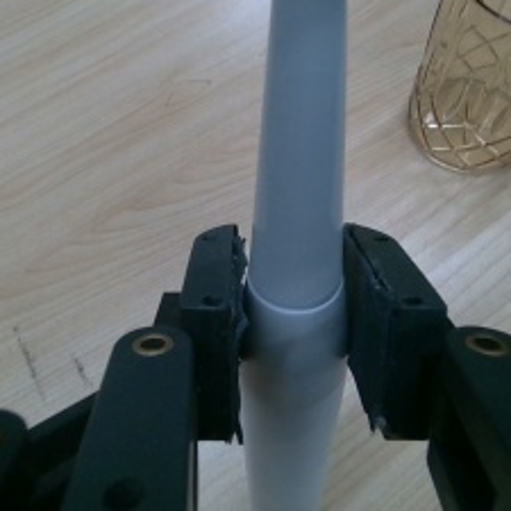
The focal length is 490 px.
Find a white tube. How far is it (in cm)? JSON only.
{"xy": [291, 369], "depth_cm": 9.2}
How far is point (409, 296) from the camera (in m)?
0.08
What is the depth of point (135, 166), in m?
0.29
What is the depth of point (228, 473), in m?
0.22
